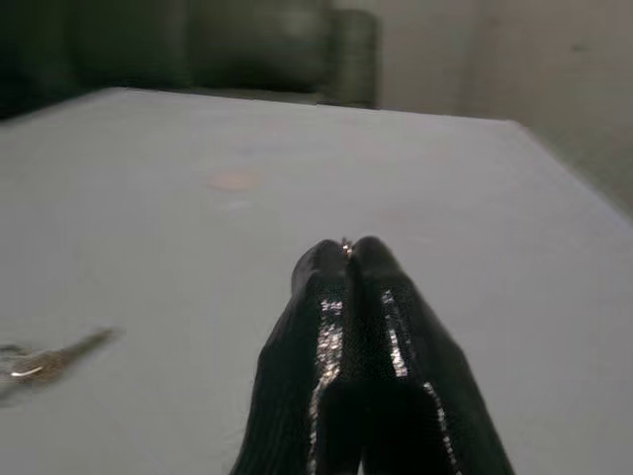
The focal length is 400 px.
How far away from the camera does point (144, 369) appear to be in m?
0.19

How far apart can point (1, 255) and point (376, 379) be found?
31.0cm

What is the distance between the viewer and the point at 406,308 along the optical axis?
6.7 cm

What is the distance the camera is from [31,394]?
7.32 inches

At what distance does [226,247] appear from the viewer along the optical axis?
29.6cm

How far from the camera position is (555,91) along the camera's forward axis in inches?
33.56

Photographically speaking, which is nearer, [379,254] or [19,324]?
[379,254]

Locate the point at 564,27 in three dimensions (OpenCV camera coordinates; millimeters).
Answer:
(533, -439, 850)

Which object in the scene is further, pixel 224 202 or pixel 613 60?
pixel 613 60

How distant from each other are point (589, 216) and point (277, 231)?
0.945 feet

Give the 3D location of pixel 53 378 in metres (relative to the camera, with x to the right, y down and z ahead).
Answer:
(-0.127, 0.071, 0.193)

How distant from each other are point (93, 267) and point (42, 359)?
0.08 metres

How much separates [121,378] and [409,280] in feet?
0.56

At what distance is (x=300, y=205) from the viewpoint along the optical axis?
14.16 inches

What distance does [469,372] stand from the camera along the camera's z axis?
64 mm

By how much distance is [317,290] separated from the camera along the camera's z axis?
6.9 cm

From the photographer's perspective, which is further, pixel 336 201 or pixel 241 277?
pixel 336 201

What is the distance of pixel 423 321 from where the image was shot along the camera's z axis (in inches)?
2.60

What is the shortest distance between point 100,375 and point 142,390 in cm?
2.5

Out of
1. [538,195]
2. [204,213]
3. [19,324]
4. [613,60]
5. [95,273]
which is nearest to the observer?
[19,324]

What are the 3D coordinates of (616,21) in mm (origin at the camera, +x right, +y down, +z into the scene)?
(584, -408, 773)

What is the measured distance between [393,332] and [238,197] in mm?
320

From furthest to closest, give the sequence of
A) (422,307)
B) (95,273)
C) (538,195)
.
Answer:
1. (538,195)
2. (95,273)
3. (422,307)
